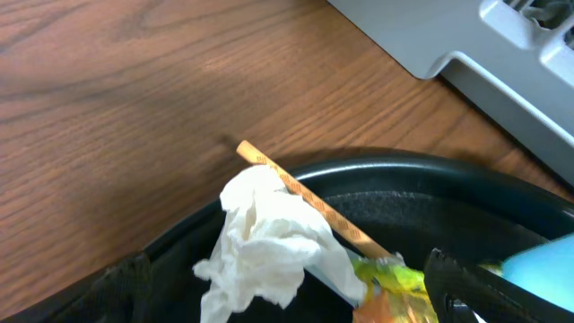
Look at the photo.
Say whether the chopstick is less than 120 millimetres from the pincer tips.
yes
